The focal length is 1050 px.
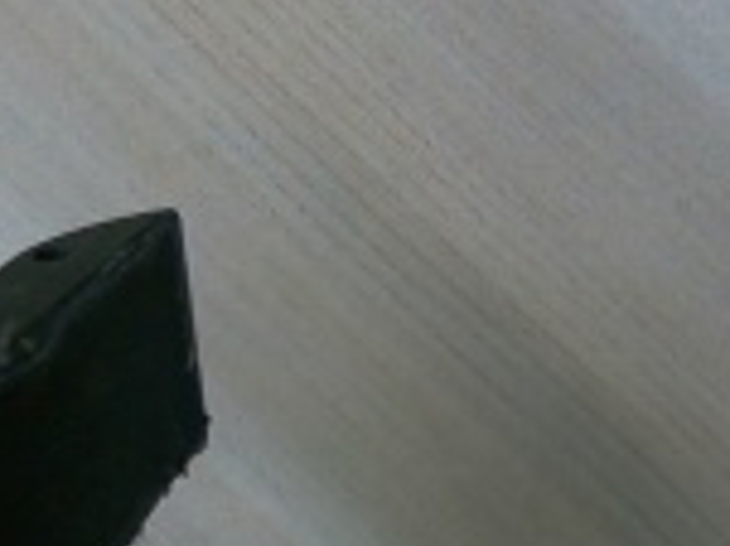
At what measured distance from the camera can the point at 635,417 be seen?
5.43 inches

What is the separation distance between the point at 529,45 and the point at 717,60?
27mm

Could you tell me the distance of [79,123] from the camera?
14.4cm

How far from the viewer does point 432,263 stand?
0.461 ft

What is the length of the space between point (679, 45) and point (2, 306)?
0.314 feet

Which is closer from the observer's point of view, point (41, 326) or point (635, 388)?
point (41, 326)

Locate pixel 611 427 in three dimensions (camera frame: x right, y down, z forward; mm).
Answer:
(33, 21, 138)

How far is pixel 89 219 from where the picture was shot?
0.14 meters

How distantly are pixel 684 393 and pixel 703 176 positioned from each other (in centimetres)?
3.0

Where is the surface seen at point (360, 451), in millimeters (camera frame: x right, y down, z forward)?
(0, 23, 140)

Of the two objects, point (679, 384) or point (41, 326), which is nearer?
point (41, 326)

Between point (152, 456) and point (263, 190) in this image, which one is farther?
point (263, 190)

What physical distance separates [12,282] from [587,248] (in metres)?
0.08

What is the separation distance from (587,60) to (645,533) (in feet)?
0.21

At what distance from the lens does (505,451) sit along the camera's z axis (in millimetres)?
139

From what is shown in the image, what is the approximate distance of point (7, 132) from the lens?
145mm

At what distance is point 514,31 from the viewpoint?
0.462 ft

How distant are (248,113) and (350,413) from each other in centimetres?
4.1

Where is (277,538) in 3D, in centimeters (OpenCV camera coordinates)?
(-1.0, 3.3, 14.0)

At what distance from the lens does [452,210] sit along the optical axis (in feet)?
0.46

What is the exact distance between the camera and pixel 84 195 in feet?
0.47
